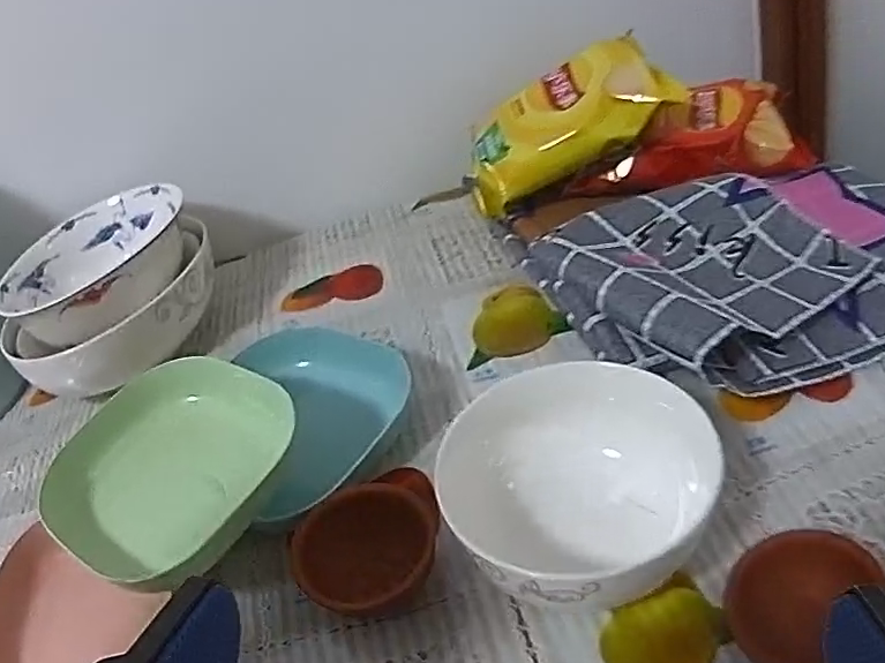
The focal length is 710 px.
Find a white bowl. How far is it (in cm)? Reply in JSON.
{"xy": [577, 482], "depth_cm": 35.5}
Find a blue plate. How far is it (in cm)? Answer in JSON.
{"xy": [346, 383], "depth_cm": 43.2}
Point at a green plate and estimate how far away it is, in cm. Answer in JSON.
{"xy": [160, 482], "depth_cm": 35.4}
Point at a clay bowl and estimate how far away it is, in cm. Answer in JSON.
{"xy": [789, 580], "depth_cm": 28.2}
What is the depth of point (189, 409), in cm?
38.3
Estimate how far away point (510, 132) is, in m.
0.539
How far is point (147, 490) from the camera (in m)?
0.351
